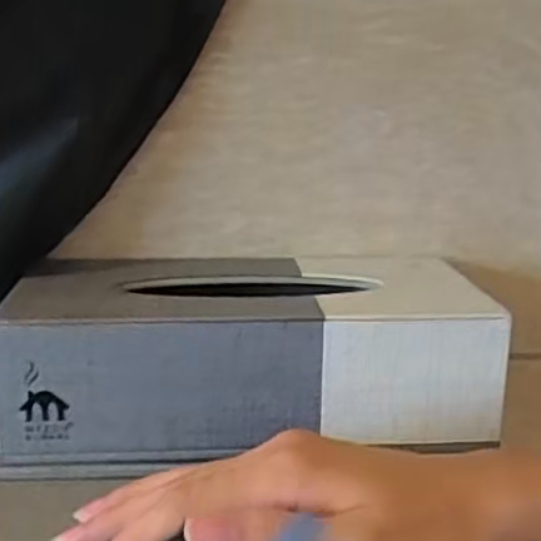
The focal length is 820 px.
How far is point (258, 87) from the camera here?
460 mm

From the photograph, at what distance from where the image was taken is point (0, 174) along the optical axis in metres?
0.408

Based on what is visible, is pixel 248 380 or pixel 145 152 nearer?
pixel 248 380

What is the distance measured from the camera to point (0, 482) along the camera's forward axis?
37.3 centimetres

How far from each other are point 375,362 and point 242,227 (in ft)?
0.447

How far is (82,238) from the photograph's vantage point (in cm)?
47.1

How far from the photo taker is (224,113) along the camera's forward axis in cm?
46.2

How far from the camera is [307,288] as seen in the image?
455 mm

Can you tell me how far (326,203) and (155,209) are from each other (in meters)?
0.099

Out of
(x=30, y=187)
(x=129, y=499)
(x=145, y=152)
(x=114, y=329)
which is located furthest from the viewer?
(x=145, y=152)

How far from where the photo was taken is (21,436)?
0.373 metres

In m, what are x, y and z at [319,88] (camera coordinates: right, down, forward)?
(0.028, -0.101, 0.465)

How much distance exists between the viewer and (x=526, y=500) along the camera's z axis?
30.2 centimetres

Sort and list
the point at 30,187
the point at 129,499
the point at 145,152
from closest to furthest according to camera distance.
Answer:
the point at 129,499, the point at 30,187, the point at 145,152

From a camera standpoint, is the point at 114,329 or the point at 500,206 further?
the point at 500,206

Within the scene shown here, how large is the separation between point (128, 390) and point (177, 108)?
0.546 ft

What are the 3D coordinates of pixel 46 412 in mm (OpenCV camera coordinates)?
(-103, 65, 373)

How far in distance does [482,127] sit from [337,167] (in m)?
0.086

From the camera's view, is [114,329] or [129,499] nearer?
[129,499]

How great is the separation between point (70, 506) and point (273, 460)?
10.8 cm

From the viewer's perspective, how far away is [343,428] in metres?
0.391

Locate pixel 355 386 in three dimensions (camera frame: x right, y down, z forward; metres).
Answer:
(0.040, 0.055, 0.386)

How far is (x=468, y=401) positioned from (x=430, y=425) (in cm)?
2.2
